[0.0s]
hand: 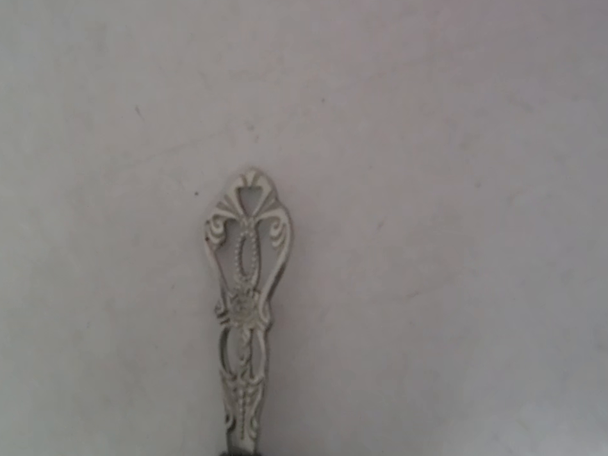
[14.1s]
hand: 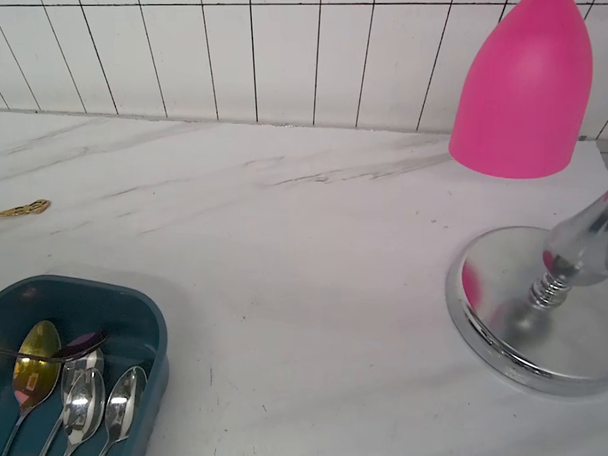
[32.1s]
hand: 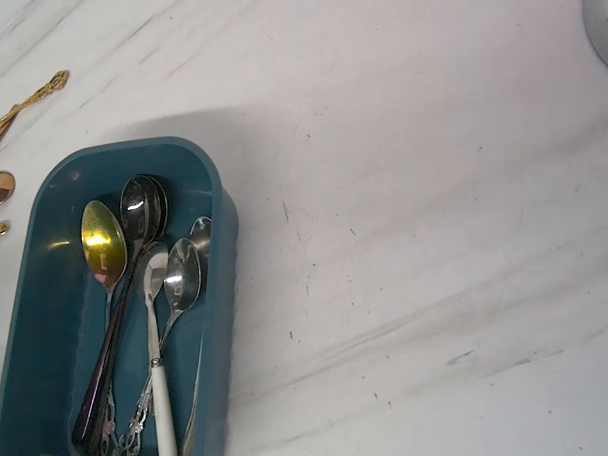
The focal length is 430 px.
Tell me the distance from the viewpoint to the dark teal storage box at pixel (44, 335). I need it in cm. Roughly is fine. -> 31 cm.
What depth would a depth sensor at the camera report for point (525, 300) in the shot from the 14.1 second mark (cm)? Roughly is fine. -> 39 cm.
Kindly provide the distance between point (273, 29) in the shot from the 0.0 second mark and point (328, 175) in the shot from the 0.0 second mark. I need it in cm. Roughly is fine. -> 3 cm.
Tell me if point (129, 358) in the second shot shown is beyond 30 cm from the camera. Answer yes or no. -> Yes.
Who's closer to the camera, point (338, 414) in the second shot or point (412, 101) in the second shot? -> Point (338, 414) in the second shot.
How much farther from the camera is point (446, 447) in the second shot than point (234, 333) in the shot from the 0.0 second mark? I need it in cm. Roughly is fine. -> 24 cm.
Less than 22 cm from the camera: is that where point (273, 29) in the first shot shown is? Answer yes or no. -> Yes.
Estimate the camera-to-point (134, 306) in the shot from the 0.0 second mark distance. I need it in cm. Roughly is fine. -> 10 cm.
